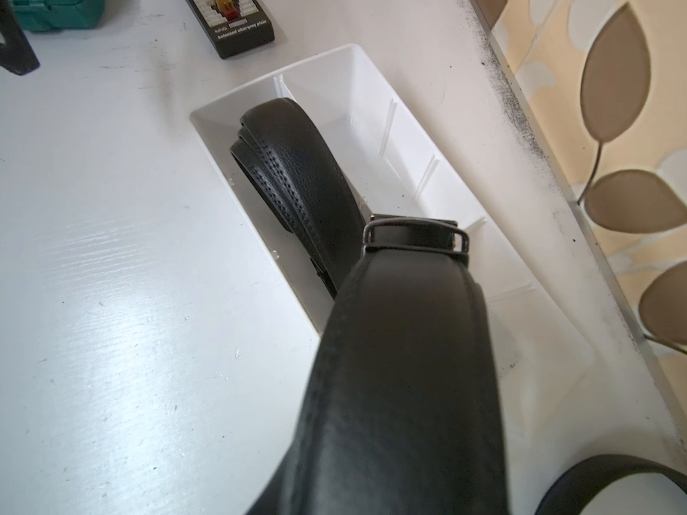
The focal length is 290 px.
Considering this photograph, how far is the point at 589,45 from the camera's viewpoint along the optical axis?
276 mm

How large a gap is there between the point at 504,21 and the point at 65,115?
52.4 centimetres

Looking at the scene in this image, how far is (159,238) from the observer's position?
28.6 centimetres

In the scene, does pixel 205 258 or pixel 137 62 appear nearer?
pixel 205 258

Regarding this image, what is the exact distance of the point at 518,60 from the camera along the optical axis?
0.360 metres

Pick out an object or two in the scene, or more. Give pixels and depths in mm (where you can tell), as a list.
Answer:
- belt (402, 356)
- storage roll (296, 163): 181 mm

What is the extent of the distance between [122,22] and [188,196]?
0.221 m

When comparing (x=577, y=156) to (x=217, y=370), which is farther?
(x=577, y=156)

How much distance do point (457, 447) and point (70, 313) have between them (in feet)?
1.079

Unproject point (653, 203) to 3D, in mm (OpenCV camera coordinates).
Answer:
(303, -49, 252)

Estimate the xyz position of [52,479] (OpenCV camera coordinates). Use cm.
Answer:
(-20.9, 15.0, 23.3)

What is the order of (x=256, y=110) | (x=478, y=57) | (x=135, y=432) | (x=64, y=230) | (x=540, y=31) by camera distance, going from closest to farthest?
1. (x=256, y=110)
2. (x=135, y=432)
3. (x=64, y=230)
4. (x=540, y=31)
5. (x=478, y=57)

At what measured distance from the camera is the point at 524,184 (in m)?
0.328

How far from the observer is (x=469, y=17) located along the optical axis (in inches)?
15.79

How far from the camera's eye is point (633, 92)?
24.9 centimetres

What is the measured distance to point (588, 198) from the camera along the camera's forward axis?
31.2cm

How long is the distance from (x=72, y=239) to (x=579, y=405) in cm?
49.7

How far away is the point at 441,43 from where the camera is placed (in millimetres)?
381
